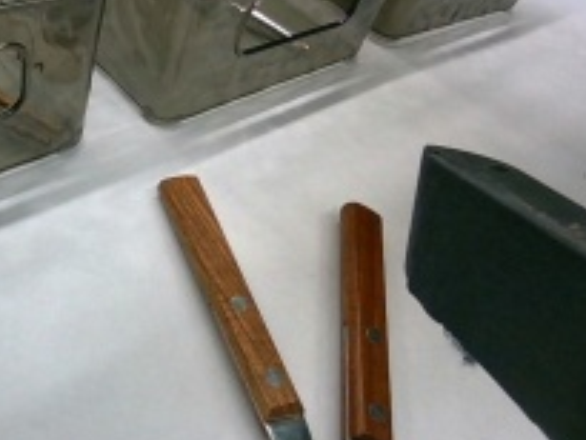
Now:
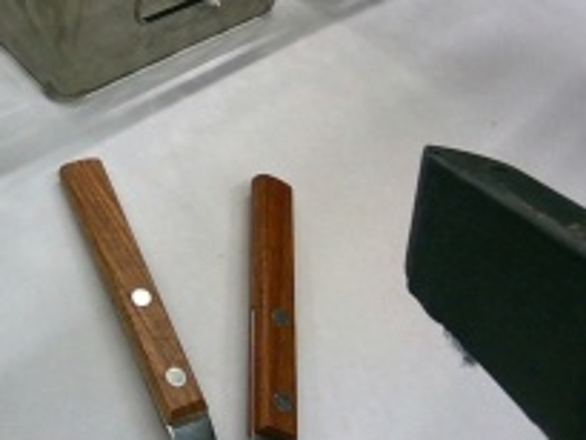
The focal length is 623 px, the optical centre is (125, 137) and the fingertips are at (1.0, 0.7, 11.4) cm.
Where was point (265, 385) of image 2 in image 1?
[360, 396]
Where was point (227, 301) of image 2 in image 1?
[318, 317]
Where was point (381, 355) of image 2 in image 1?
[474, 384]
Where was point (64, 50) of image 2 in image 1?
[166, 77]
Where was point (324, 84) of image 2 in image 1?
[409, 126]
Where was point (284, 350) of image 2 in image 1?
[378, 364]
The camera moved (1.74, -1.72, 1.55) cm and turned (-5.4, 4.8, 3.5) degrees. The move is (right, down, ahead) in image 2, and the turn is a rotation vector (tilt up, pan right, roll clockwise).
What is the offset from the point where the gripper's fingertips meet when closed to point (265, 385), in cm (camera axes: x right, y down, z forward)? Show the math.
Match in image 1: (360, 396)
Lens distortion: small
Corrected for the turn = (360, 396) rotated by (5.4, -4.8, -3.5) degrees = (308, 311)
Disparity in y = 311 - 385 = -74 px
Pixels from centre = 311 - 137 = 174 px
Depth = (focal length * move down - pixels from centre * move ahead) / disparity = (623 * (-1.72) - 174 * 1.55) / (-74) = (-1071.56 - 269.7) / (-74) = -1341.26 / (-74) = 18.1 cm
Right of the camera = (x - centre x) * depth / focal length = (265 - 125) * 18.1 / 623 = 4.1 cm
Down from the camera = (y - centre y) * depth / focal length = (385 - 137) * 18.1 / 623 = 7.2 cm
Offset = (right, down, depth) - fingertips = (4.1, 7.2, 18.1) - (1.0, 0.7, 11.4) = (3.1, 6.5, 6.7) cm
Between the fingers? no
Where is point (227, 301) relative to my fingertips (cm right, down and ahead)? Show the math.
Match in image 1: (318, 317)
Lens distortion: small
Corrected for the turn = (318, 317) rotated by (5.4, -4.8, -3.5) degrees = (267, 242)
Disparity in y = 242 - 301 = -59 px
Pixels from centre = 242 - 137 = 105 px
Depth = (focal length * move down - pixels from centre * move ahead) / disparity = (623 * (-1.72) - 105 * 1.55) / (-59) = (-1071.56 - 162.75) / (-59) = -1234.31 / (-59) = 20.9 cm
Right of the camera = (x - centre x) * depth / focal length = (227 - 125) * 20.9 / 623 = 3.4 cm
Down from the camera = (y - centre y) * depth / focal length = (301 - 137) * 20.9 / 623 = 5.5 cm
Offset = (right, down, depth) - fingertips = (3.4, 5.5, 20.9) - (1.0, 0.7, 11.4) = (2.4, 4.8, 9.5) cm
Between the fingers? no
